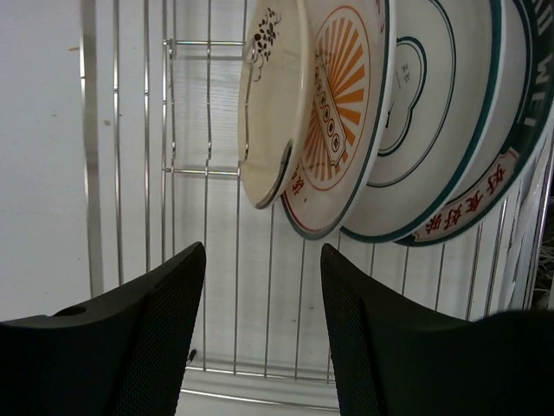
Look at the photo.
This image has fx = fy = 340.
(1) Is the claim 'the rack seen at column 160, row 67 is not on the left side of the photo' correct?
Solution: no
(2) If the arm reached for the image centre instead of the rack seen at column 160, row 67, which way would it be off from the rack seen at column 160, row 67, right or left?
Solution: right
